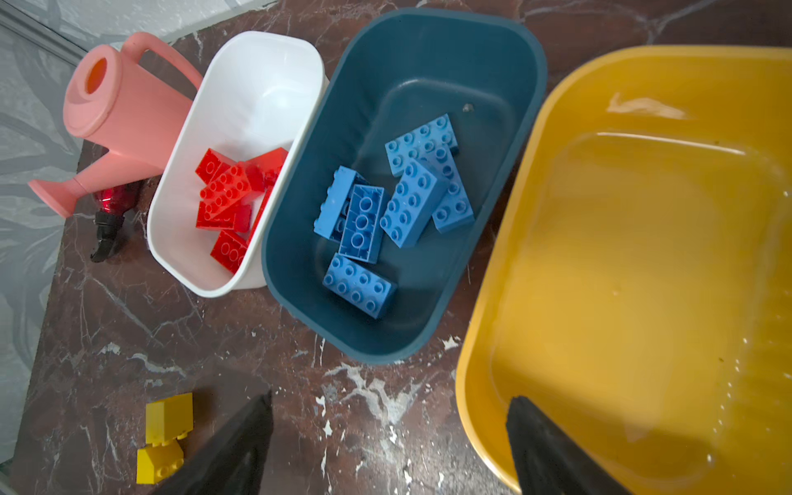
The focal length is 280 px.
(1) Plotting raw top-origin pixel (x, y) centers on a standard y-up chart, which point sits nearer the chart's bottom, the blue studded rectangular brick seen at (433, 135) or the blue lego seen at (350, 281)?
Solution: the blue studded rectangular brick
(2) Does the yellow tub seen at (631, 324) appear somewhere other than left of the photo's centre?
Solution: yes
